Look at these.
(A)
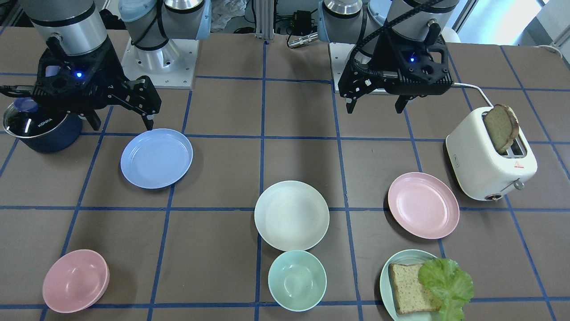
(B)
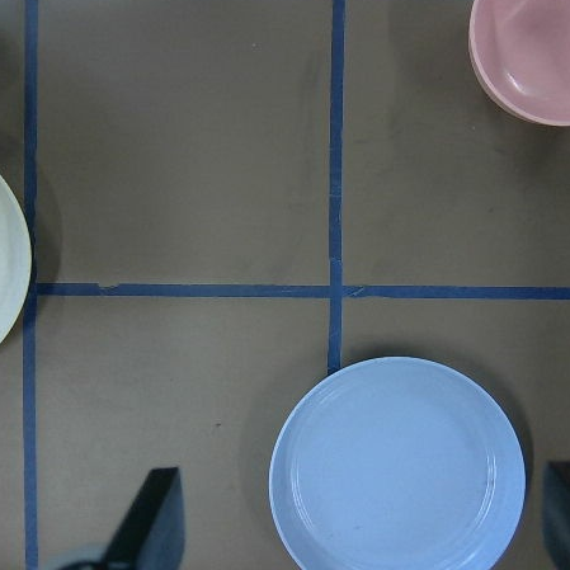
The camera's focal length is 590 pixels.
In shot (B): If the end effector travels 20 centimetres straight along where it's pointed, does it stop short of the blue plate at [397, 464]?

Yes.

